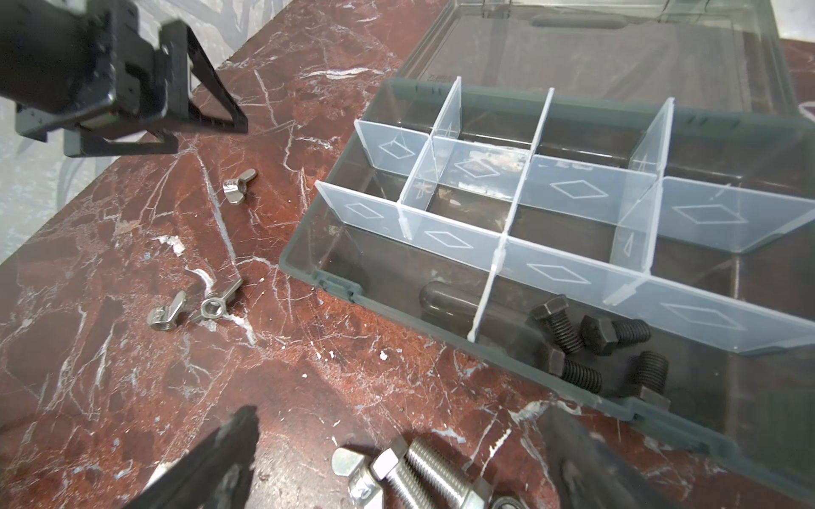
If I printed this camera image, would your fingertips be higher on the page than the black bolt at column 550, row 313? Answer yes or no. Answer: No
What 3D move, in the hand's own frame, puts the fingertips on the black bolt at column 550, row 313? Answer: Right by 10.0 cm, down by 2.6 cm, forward by 8.6 cm
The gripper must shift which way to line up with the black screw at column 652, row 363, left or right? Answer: Right
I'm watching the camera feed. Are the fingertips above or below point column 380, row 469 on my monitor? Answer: Above
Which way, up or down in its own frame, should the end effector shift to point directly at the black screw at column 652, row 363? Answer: Down
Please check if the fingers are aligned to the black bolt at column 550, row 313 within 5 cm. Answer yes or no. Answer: No
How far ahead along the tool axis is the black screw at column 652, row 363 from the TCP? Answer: 6.0 cm
